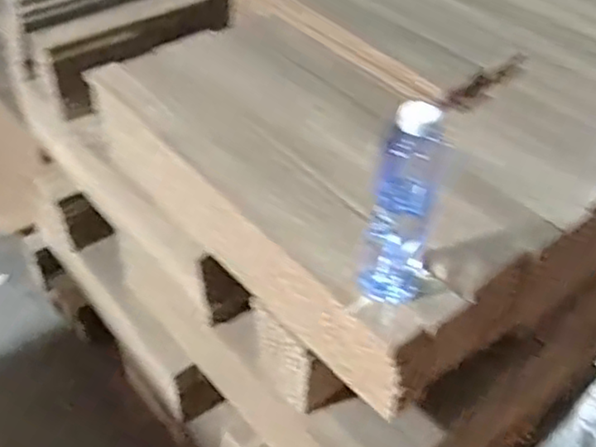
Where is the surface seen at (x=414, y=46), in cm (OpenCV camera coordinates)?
(18.0, -27.3, 103.3)

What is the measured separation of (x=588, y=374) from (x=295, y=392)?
37.27 inches

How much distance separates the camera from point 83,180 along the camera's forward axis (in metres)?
1.228

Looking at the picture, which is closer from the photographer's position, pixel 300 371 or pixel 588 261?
pixel 300 371

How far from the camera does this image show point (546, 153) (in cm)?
90.8

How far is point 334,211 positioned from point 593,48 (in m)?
0.620

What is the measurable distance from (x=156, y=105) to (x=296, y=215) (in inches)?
11.97

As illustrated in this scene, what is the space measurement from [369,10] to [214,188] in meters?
0.510

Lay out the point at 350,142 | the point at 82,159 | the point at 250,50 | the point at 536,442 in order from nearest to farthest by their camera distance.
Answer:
the point at 350,142
the point at 250,50
the point at 82,159
the point at 536,442

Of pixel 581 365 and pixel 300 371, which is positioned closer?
pixel 300 371

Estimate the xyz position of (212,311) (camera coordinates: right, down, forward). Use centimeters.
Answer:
(-13.2, 13.6, 101.8)

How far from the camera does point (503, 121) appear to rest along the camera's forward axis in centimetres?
95.3

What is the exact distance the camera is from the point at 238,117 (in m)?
0.961

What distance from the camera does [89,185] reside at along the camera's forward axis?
1.219 meters

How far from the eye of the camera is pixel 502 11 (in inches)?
46.22

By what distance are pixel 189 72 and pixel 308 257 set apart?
422mm

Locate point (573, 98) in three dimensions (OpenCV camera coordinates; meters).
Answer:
(0.419, -0.191, 1.014)

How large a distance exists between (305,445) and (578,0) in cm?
93.7

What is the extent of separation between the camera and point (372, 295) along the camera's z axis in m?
0.718

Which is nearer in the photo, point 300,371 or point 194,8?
point 300,371

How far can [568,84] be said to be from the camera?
103.4 cm

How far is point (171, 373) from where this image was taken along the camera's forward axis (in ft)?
3.944

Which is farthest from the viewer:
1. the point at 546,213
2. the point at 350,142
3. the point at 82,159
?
the point at 82,159
